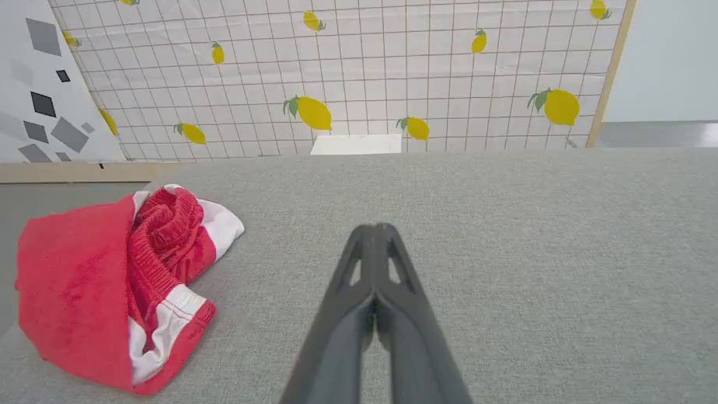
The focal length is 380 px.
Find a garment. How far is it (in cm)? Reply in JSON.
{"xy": [114, 318], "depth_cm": 22.5}
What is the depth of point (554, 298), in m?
0.250
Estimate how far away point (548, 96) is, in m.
0.855
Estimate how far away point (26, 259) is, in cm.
23.0
